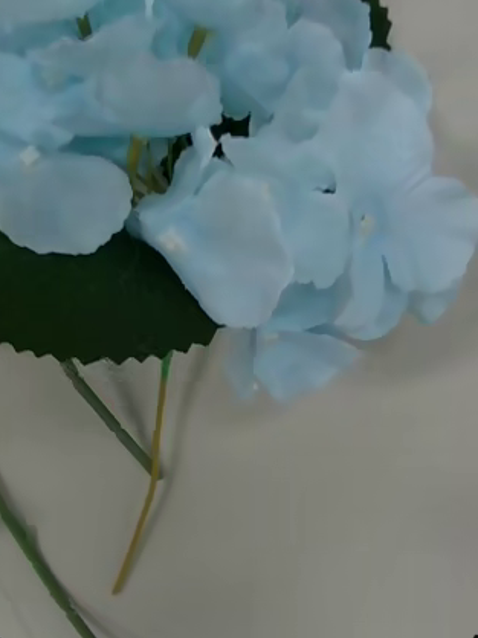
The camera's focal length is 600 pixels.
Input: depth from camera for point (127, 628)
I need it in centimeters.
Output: 31.3 centimeters
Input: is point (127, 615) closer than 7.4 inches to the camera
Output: Nope
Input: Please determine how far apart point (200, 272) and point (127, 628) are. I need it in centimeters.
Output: 25.2 centimeters
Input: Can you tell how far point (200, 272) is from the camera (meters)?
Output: 0.143 meters
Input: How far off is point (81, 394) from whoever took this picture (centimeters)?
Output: 26.8 centimeters
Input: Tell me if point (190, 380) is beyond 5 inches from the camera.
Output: Yep
